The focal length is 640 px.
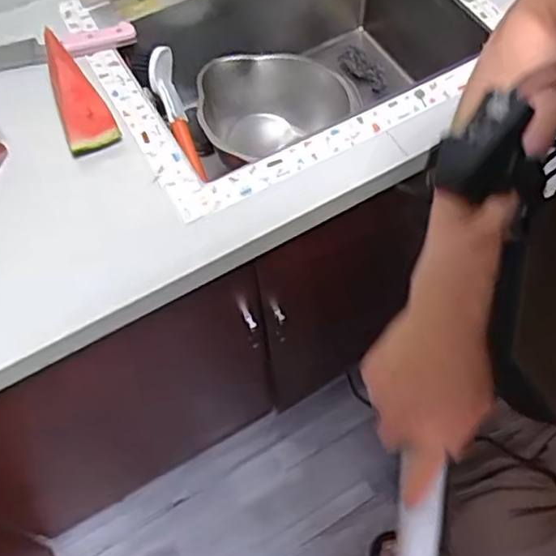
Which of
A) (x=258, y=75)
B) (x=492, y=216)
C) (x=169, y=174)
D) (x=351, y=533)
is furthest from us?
(x=351, y=533)

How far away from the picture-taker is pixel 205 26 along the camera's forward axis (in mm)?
957

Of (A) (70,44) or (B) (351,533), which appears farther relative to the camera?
(B) (351,533)

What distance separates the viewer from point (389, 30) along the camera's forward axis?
103.7cm

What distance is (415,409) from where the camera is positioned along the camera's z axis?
0.39m

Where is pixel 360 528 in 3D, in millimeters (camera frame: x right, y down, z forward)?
(162, 489, 1269)

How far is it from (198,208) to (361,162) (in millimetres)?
200

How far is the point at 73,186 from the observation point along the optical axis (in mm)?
749

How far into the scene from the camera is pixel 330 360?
1346 mm

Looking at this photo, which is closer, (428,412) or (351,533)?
(428,412)

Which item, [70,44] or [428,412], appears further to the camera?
[70,44]

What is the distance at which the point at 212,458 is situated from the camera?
1.35 m

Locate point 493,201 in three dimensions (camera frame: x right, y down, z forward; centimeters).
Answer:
(13.3, -4.7, 38.7)

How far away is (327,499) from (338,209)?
767mm

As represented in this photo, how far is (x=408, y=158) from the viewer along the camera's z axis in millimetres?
757

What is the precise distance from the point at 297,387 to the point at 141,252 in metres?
0.73

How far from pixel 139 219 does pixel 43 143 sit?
6.30 inches

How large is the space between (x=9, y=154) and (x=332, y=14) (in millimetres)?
606

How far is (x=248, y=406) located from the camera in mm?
1333

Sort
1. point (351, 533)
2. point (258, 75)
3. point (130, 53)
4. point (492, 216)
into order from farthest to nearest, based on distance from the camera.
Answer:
point (351, 533) > point (258, 75) > point (130, 53) > point (492, 216)

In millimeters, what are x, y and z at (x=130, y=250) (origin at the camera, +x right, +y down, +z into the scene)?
(-158, -30, 700)

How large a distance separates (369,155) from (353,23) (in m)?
0.48

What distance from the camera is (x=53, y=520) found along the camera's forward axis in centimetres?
121.3
